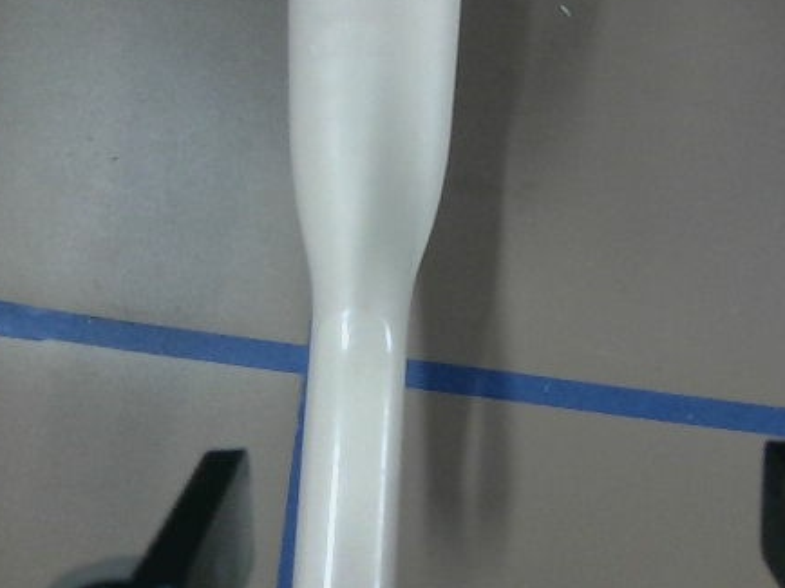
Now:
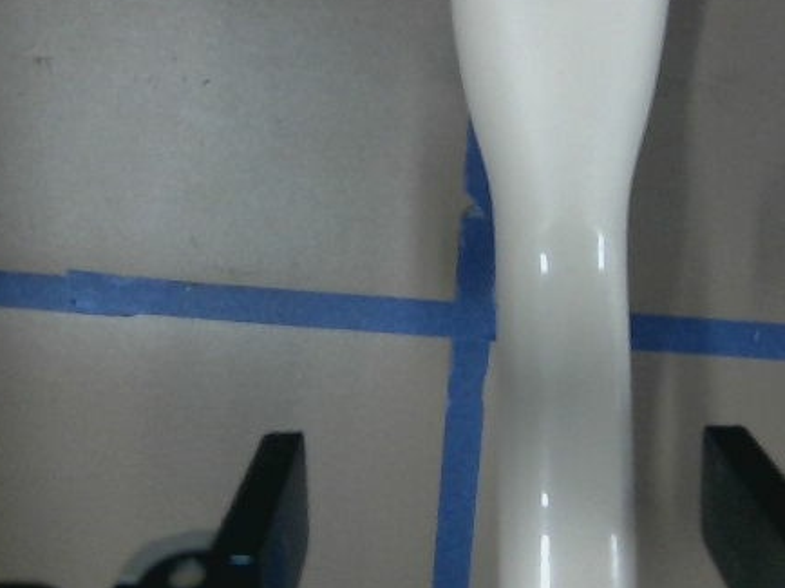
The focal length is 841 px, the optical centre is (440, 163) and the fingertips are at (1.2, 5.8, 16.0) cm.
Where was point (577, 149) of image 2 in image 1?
[373, 257]
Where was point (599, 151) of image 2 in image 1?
[390, 259]
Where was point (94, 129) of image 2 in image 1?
[21, 188]
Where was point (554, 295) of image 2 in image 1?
[349, 371]
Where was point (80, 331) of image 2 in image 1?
out of view
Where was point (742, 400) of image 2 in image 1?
[535, 441]
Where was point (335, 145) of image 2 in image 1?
[216, 215]
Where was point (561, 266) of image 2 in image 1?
[356, 348]
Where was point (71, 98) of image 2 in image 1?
[3, 163]
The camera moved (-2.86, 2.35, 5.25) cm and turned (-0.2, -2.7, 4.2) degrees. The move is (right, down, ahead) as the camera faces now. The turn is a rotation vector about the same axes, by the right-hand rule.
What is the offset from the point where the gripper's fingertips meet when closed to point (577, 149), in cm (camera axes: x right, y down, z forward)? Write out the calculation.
Same point in image 1: (373, 257)
Lens distortion: small
Without the rotation = (373, 257) rotated by (0.2, 2.7, -4.2) degrees = (420, 257)
Disparity in x = 420 - 577 = -157 px
Pixels from centre = 420 - 440 = -20 px
Depth = (focal length · move right - pixels from centre · move ahead) / disparity = (841 · (-2.86) - (-20) · 5.25) / (-157) = (-2405.26 - (-105)) / (-157) = -2300.26 / (-157) = 14.7 cm
Right of the camera = (x - centre x) · depth / focal length = (577 - 440) · 14.7 / 841 = 2.4 cm
Down from the camera = (y - centre y) · depth / focal length = (149 - 163) · 14.7 / 841 = -0.2 cm
Offset = (right, down, depth) - fingertips = (2.4, -0.2, 14.7) - (1.2, 5.8, 16.0) = (1.2, -6.0, -1.3) cm
Between the fingers? no
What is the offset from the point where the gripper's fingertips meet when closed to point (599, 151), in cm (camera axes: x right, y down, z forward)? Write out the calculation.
Same point in image 1: (390, 259)
Lens distortion: small
Without the rotation = (390, 259) rotated by (0.2, 2.7, -4.2) degrees = (437, 258)
Disparity in x = 437 - 599 = -162 px
Pixels from centre = 437 - 440 = -3 px
Depth = (focal length · move right - pixels from centre · move ahead) / disparity = (841 · (-2.86) - (-3) · 5.25) / (-162) = (-2405.26 - (-15.75)) / (-162) = -2389.51 / (-162) = 14.8 cm
Right of the camera = (x - centre x) · depth / focal length = (599 - 440) · 14.8 / 841 = 2.8 cm
Down from the camera = (y - centre y) · depth / focal length = (151 - 163) · 14.8 / 841 = -0.2 cm
Offset = (right, down, depth) - fingertips = (2.8, -0.2, 14.8) - (1.2, 5.8, 16.0) = (1.6, -6.0, -1.2) cm
Between the fingers? no
